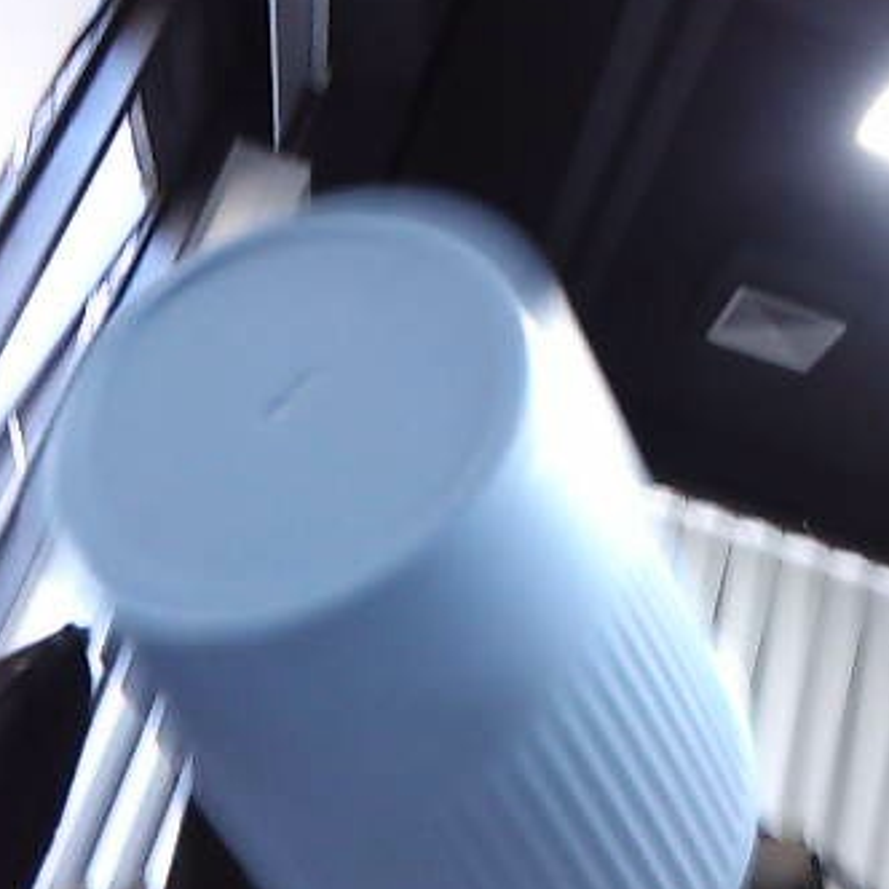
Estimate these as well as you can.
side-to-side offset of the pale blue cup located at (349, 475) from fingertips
left 15 mm
